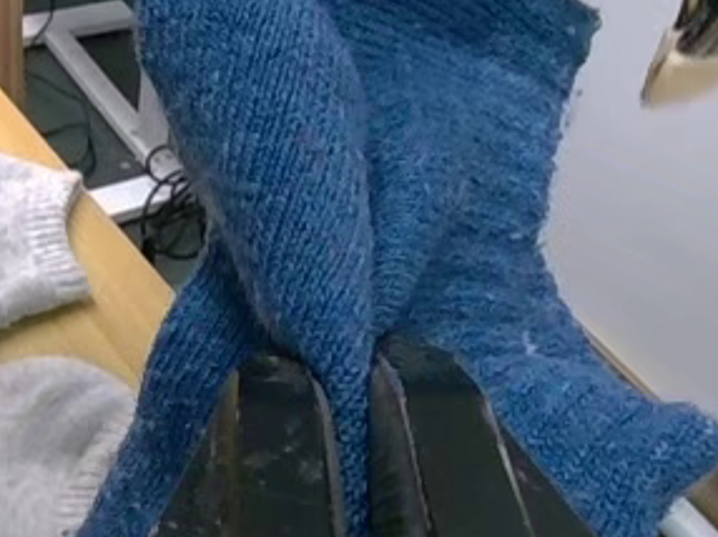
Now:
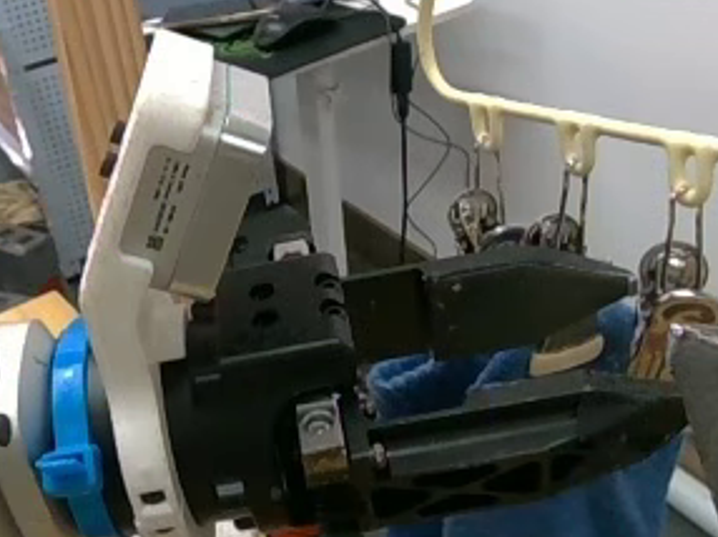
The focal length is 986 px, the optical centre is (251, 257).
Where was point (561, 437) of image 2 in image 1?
moved
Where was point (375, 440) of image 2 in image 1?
moved
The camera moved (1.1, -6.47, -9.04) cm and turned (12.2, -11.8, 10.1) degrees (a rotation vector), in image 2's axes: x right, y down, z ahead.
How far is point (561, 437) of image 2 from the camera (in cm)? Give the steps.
In image 1: it moved, so can't triangulate
Depth by eye ~ 19.5 cm
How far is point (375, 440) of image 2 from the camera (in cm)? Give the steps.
In image 1: it moved, so can't triangulate
Depth by eye ~ 20.6 cm
